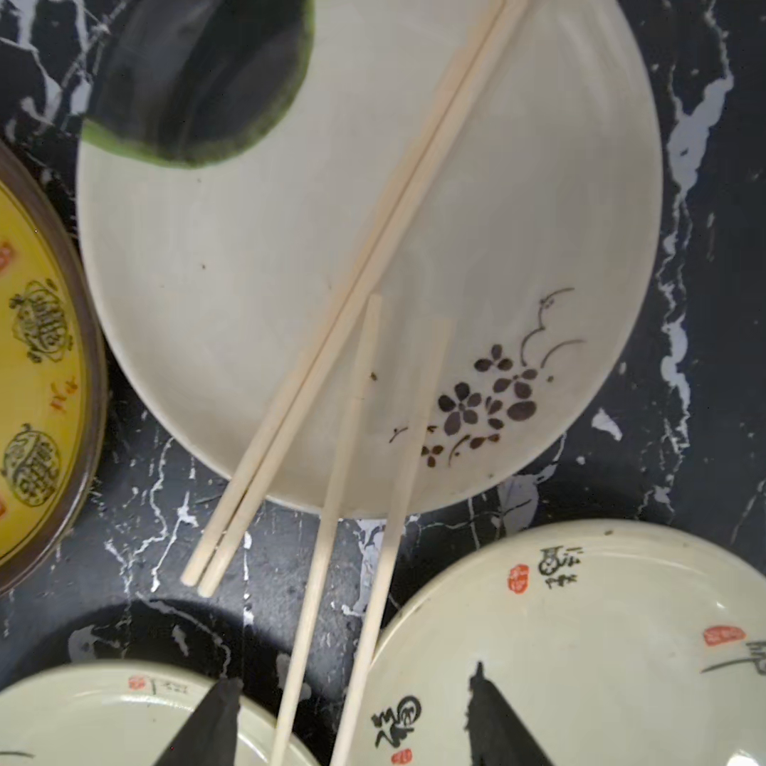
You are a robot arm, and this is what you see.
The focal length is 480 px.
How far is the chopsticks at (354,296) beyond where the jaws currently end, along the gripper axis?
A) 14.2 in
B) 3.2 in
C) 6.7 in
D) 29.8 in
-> B) 3.2 in
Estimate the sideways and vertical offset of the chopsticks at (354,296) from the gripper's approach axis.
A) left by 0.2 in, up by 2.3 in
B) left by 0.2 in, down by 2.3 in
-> A) left by 0.2 in, up by 2.3 in
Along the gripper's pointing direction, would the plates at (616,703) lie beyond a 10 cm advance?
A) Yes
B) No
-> B) No
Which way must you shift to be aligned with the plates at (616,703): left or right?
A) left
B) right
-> B) right
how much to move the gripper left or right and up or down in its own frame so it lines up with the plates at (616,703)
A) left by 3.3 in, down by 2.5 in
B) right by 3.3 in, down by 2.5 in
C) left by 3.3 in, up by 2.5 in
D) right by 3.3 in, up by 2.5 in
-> B) right by 3.3 in, down by 2.5 in
